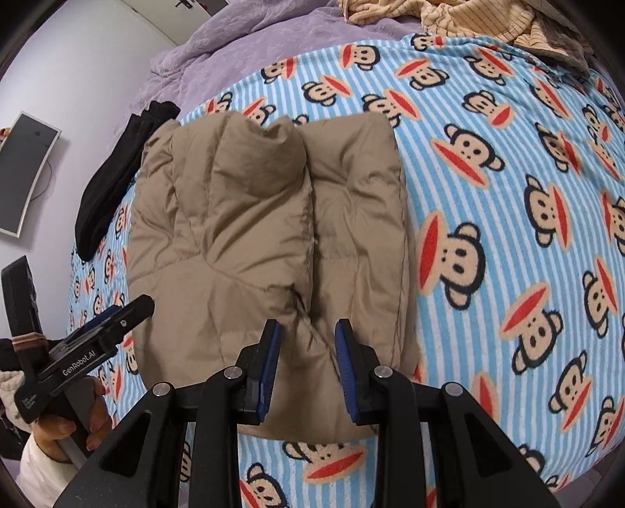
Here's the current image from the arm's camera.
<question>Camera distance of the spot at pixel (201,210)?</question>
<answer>Around 18.7 centimeters</answer>
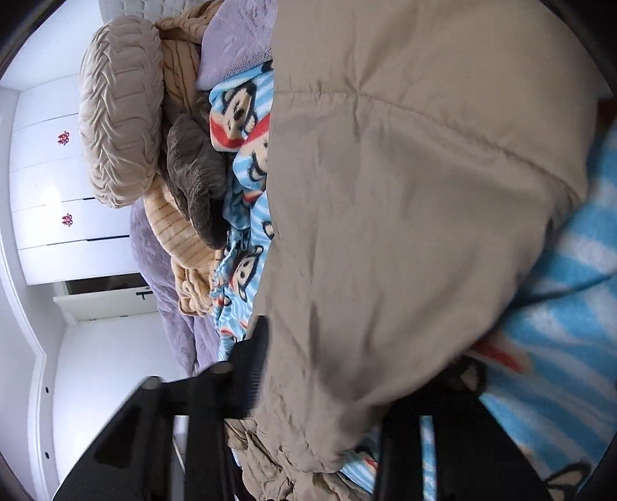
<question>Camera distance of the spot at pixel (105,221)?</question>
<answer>Around 149.8 centimeters</answer>
